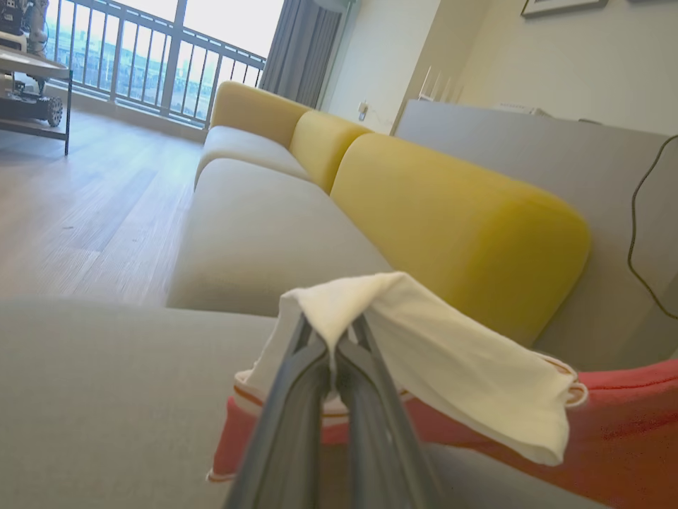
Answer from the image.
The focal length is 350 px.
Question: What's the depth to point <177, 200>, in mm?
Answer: 1804 mm

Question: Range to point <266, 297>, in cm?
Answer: 68.8 cm

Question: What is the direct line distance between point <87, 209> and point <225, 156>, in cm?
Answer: 63.7 cm

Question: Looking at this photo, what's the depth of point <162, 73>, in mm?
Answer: 3111 mm

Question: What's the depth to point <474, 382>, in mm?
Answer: 129 mm

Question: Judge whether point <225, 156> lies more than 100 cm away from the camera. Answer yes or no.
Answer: yes

